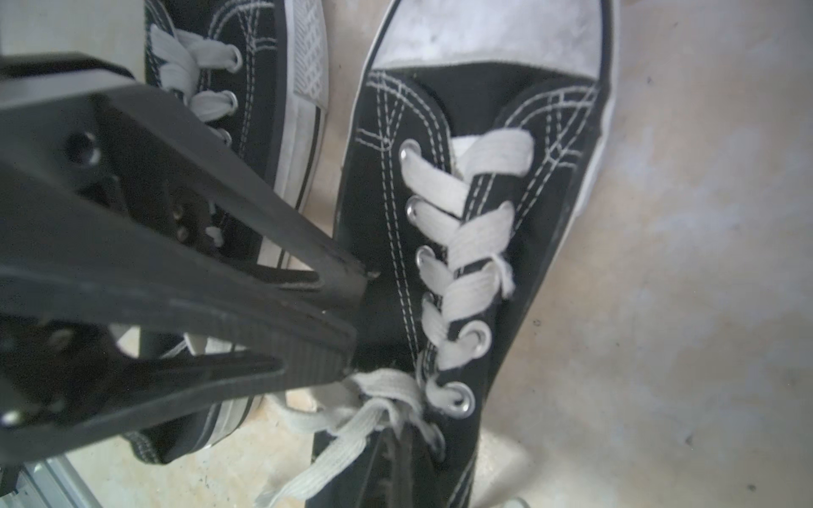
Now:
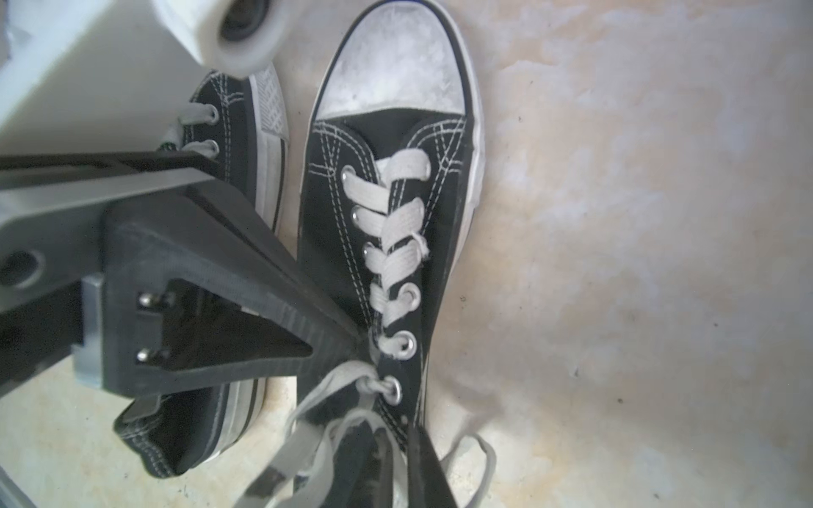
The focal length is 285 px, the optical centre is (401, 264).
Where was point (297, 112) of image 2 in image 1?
[337, 66]
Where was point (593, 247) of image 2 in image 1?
[740, 275]
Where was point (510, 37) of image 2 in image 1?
out of view
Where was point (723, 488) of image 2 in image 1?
out of view
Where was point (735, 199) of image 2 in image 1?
out of view
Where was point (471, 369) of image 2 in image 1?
[538, 411]
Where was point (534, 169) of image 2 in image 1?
[662, 156]
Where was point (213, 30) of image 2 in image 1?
moved
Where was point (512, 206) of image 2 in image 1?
[622, 206]
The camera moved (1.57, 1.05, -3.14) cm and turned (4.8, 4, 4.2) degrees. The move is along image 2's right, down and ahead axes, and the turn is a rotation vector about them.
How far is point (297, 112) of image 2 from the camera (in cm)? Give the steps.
Match in image 1: (337, 66)
Lens distortion: small, but non-square pixels can throw off triangulation
Depth ≈ 16.9 cm
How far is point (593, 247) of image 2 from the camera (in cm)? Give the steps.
Match in image 1: (740, 275)
Lens distortion: small
With the camera's turn undone = (740, 275) rotated by (-4.8, -4, -4.2) degrees = (697, 275)
Disparity in x = 697 − 593 = 104 px
Pixels from centre = 697 − 401 = 296 px
Depth = (focal length × move right − pixels from centre × move ahead) / disparity = (285 × 1.57 − 296 × (-3.14)) / 104 = (447.45 − (-929.44)) / 104 = 1376.89 / 104 = 13.2 cm
